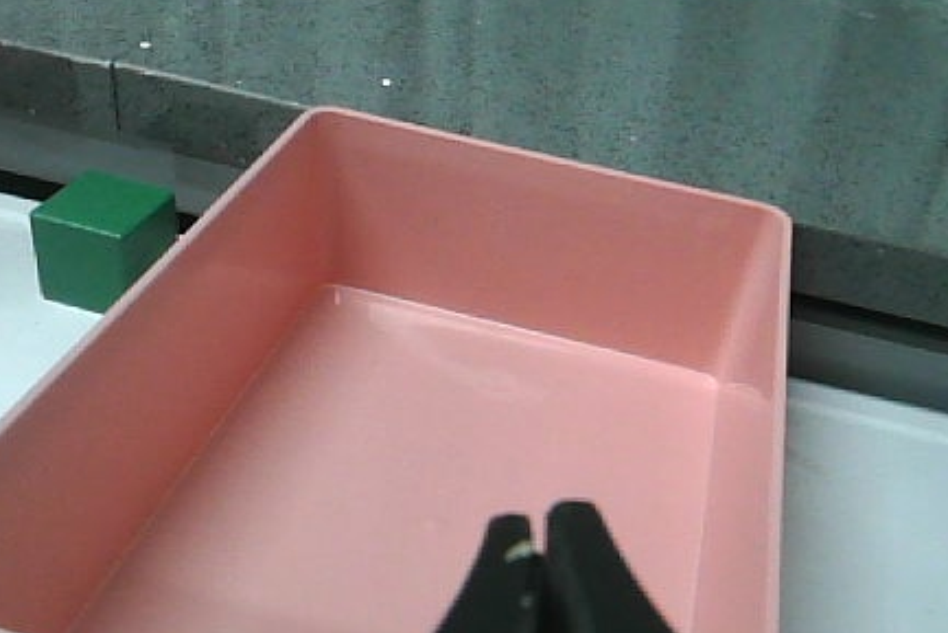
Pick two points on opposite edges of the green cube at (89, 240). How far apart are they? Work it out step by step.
Physical size ~ 7.1 cm
Edge pixels: (42, 288), (146, 184)
Apparent size = sqrt((146 - 42)**2 + (288 - 184)**2) = 147 px
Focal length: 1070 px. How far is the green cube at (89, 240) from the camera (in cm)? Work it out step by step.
Distance = focal length * physical size / apparent size = 1070 * 7.1 / 147 = 51.7 cm
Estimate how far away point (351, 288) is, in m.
0.569
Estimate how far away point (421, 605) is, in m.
0.408
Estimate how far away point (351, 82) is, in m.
0.578
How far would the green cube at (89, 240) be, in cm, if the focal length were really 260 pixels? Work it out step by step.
Distance = focal length * physical size / apparent size = 260 * 7.1 / 147 = 12.6 cm
